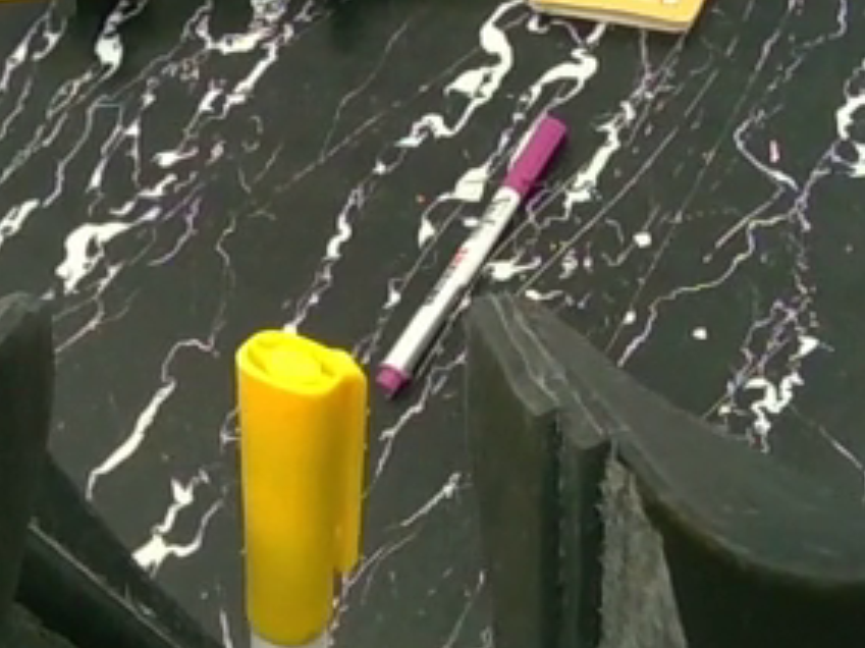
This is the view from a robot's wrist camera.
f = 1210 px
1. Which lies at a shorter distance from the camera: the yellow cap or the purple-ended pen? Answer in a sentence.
The yellow cap is closer.
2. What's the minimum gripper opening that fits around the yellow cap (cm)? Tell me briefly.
Probably around 1.4 cm.
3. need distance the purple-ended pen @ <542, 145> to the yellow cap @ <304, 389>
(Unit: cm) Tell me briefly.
Somewhere around 38.8 cm.
